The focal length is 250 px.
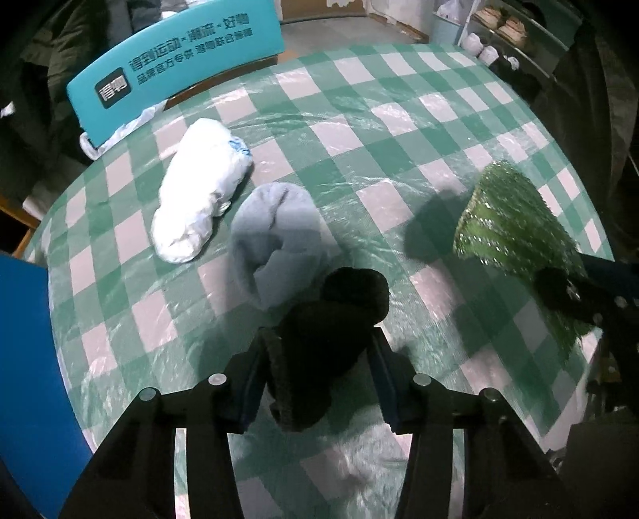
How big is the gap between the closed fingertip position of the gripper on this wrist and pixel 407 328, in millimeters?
55

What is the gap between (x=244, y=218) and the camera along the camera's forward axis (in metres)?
0.11

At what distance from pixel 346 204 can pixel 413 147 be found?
82mm

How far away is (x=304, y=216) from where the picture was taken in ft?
0.37

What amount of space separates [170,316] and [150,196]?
0.314ft

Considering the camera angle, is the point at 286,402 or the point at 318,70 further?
the point at 318,70

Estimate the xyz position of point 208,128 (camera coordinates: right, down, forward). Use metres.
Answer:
(-0.070, -0.090, 0.126)

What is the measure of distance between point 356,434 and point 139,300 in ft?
0.54

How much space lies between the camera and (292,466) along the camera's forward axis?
112 millimetres

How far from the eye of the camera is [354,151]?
0.17 m

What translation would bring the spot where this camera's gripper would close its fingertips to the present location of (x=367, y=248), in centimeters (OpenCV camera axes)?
(3.2, -4.8, 2.3)

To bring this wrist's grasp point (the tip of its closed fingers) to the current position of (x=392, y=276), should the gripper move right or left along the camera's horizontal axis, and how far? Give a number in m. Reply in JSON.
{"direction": "right", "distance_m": 0.047}

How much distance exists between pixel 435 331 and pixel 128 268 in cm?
21.5

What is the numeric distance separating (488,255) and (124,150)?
277 millimetres

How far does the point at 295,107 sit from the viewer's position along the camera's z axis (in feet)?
0.56

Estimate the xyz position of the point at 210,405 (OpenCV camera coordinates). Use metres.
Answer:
(-0.033, 0.042, 0.062)

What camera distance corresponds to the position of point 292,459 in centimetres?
11.4

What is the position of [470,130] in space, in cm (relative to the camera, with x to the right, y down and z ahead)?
(15.0, -13.6, 17.7)

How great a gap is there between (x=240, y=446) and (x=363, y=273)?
12.9 cm

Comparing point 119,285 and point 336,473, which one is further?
point 119,285

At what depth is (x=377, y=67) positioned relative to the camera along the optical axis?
0.18m

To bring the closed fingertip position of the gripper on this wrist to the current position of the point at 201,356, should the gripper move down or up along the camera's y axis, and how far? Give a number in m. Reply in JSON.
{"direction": "down", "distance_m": 0.018}

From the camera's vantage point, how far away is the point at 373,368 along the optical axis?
0.10 metres

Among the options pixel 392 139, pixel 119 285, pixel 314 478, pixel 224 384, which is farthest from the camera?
pixel 392 139

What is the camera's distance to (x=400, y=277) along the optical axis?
0.488 ft

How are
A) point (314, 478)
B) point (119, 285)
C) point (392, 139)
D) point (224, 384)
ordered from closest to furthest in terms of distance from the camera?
1. point (224, 384)
2. point (314, 478)
3. point (119, 285)
4. point (392, 139)
